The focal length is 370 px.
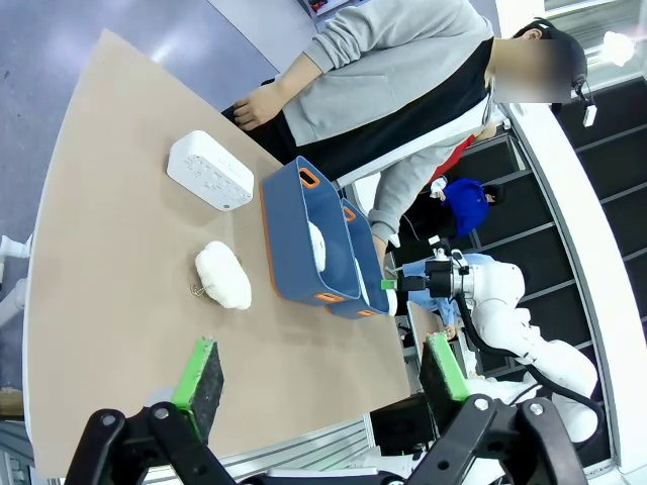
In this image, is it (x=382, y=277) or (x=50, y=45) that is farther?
(x=50, y=45)

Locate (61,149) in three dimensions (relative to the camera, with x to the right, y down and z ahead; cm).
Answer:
(-29.1, -11.0, 32.4)

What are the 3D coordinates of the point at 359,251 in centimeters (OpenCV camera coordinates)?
(10.0, 0.9, 100.9)

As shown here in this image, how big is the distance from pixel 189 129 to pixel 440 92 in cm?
58.5

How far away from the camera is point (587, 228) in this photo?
290.5 cm

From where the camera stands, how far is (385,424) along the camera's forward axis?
1289 mm

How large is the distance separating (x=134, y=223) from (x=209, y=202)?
158 mm

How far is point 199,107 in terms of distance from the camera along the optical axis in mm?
605

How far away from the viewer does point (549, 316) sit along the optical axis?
10.015 feet

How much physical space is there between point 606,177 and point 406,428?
10.768ft

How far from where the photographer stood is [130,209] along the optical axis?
15.92 inches

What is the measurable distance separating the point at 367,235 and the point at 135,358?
75.6 cm

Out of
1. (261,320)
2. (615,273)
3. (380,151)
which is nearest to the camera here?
(261,320)

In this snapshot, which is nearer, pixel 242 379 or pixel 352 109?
pixel 242 379

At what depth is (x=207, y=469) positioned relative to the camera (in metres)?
0.074

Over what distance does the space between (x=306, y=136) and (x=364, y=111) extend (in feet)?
0.522

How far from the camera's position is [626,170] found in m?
2.718

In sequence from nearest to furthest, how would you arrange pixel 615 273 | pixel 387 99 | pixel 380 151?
pixel 387 99, pixel 380 151, pixel 615 273

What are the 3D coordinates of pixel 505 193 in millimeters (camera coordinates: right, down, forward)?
(1891, -564, 3446)

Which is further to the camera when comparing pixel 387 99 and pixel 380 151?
pixel 380 151

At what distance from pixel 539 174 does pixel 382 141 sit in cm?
317.8

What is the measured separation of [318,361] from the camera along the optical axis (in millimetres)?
699

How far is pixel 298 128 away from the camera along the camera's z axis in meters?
0.884
